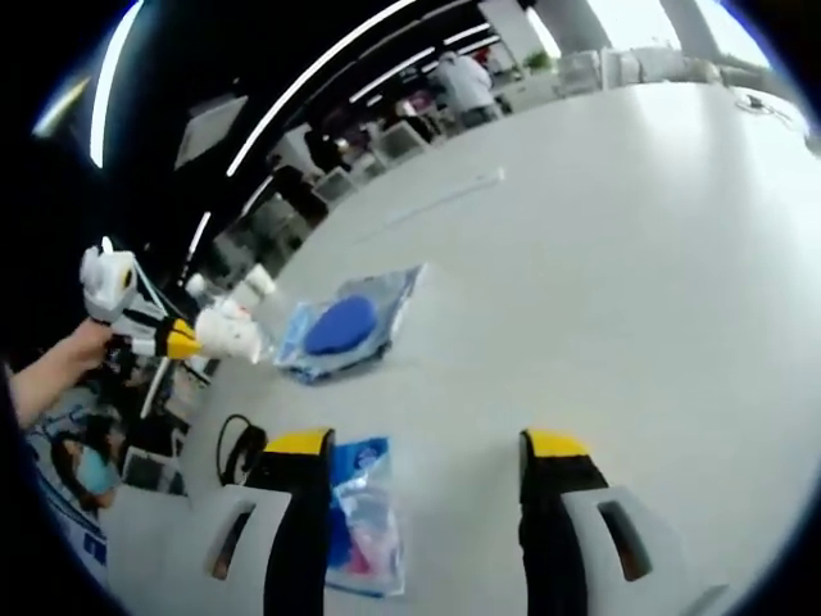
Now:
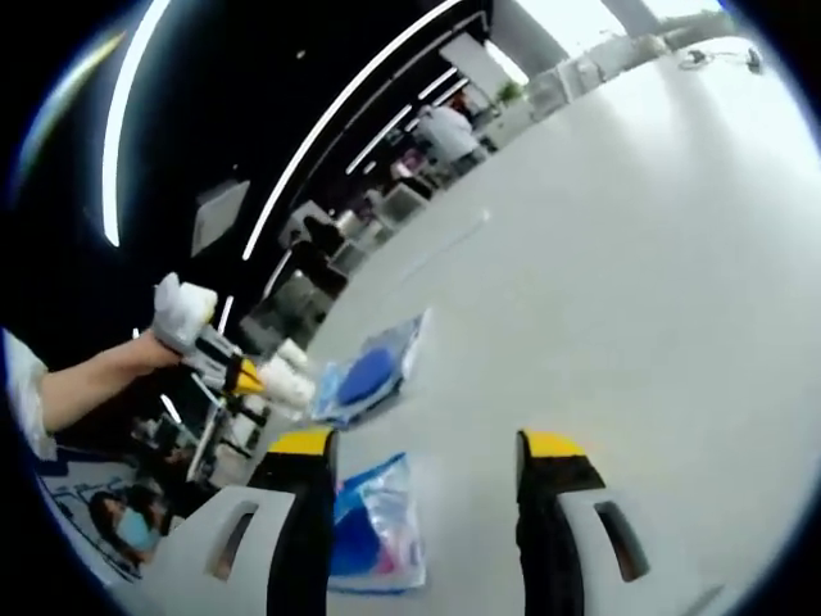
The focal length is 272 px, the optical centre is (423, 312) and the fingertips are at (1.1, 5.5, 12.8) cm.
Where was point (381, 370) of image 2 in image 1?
[361, 324]
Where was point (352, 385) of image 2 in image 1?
[324, 334]
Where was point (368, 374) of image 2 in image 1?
[345, 325]
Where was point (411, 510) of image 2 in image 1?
[393, 510]
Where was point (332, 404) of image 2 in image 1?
[298, 352]
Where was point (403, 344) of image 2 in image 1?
[391, 300]
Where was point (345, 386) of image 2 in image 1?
[316, 334]
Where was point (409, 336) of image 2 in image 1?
[400, 294]
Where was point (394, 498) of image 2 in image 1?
[375, 498]
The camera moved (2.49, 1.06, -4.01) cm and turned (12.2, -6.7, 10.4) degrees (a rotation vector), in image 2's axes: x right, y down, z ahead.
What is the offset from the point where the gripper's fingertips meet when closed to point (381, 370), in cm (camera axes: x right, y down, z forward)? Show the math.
Same point in image 1: (361, 324)
Lens distortion: small
Without the rotation = (361, 324) rotated by (-12.2, 6.7, -10.4) degrees = (401, 391)
Parallax in y = 391 − 370 = 21 px
Pixels from centre = 391 − 312 = 79 px
Depth = (focal length × move down − pixels from centre × move ahead) ÷ parallax = (272 × 1.06 − 79 × (-4.01)) ÷ 21 = (288.32 − (-316.79)) ÷ 21 = 605.11 ÷ 21 = 28.8 cm
Right of the camera = (x − centre x) × depth ÷ focal length = (381 − 423) × 28.8 ÷ 272 = -4.4 cm
Down from the camera = (y − centre y) × depth ÷ focal length = (370 − 312) × 28.8 ÷ 272 = 6.1 cm
From the fingertips = (right, down, depth) − fingertips = (-4.4, 6.1, 28.8) − (1.1, 5.5, 12.8) = (-5.5, 0.6, 16.0) cm
Would the fingertips close on that exact spot? no
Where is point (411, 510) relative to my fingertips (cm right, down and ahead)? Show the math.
Same point in image 1: (393, 510)
Lens distortion: noticeable, but triangulation still works here
Without the rotation = (393, 510) rotated by (-12.2, 6.7, -10.4) degrees = (472, 617)
Parallax in y = 617 − 510 = 107 px
Pixels from centre = 617 − 312 = 305 px
Depth = (focal length × move down − pixels from centre × move ahead) ÷ parallax = (272 × 1.06 − 305 × (-4.01)) ÷ 107 = (288.32 − (-1223.05)) ÷ 107 = 1511.37 ÷ 107 = 14.1 cm
Right of the camera ≈ -0.7 cm
Down from the camera ≈ 12.7 cm
From the fingertips = (right, down, depth) − fingertips = (-0.7, 12.7, 14.1) − (1.1, 5.5, 12.8) = (-1.8, 7.2, 1.3) cm
Would the fingertips close on that exact spot? no
